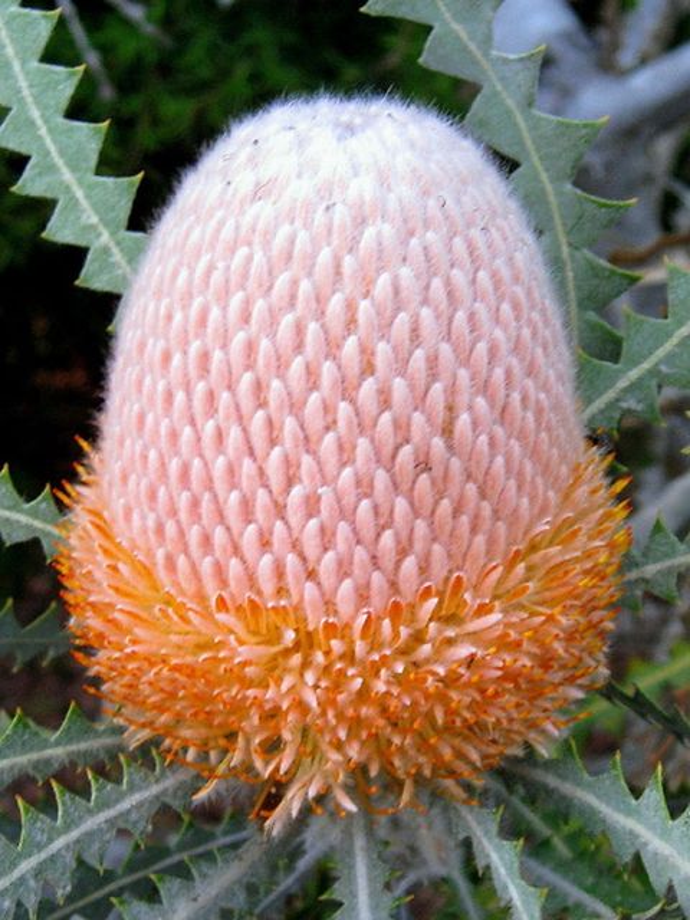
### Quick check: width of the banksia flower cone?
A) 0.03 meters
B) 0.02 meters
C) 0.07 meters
C

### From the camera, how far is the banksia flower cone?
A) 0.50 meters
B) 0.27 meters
B

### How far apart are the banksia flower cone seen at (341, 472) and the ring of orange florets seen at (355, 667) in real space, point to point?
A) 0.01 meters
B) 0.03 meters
B

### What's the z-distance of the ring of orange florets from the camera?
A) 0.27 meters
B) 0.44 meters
A

